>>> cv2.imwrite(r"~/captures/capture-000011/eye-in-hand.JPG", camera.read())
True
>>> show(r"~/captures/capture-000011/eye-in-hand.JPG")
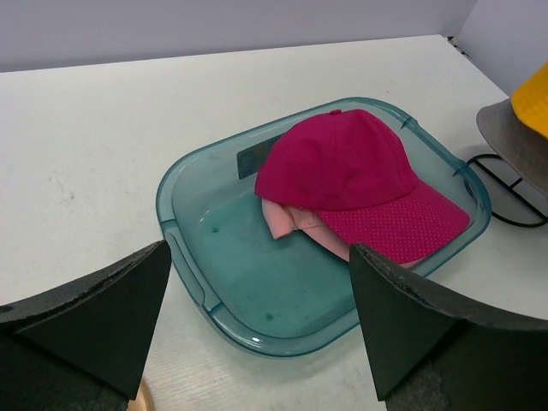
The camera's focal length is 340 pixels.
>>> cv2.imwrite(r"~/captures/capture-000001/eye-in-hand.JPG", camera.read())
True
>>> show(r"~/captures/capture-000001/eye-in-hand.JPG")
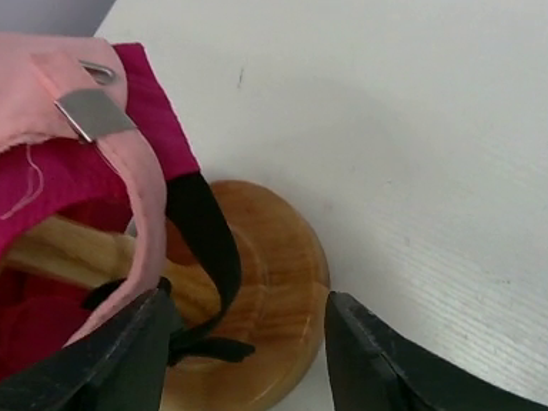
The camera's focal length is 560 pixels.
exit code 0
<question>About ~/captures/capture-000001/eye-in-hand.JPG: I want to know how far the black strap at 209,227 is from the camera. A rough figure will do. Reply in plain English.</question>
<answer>The black strap at 209,227 appears at a camera distance of 0.20 m.</answer>
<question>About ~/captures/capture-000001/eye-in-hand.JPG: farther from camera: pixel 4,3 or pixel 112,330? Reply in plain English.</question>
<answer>Ranking pixel 4,3 and pixel 112,330 by depth, the farther comes out as pixel 4,3.</answer>
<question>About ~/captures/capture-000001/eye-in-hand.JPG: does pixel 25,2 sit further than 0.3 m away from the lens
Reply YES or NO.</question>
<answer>YES</answer>
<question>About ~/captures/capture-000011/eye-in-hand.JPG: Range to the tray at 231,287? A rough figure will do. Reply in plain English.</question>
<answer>The tray at 231,287 sits 0.38 m from the camera.</answer>
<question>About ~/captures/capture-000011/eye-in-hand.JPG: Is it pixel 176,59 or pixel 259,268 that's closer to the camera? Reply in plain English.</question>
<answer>When pixel 176,59 and pixel 259,268 are compared by distance to the camera, the closer is pixel 259,268.</answer>
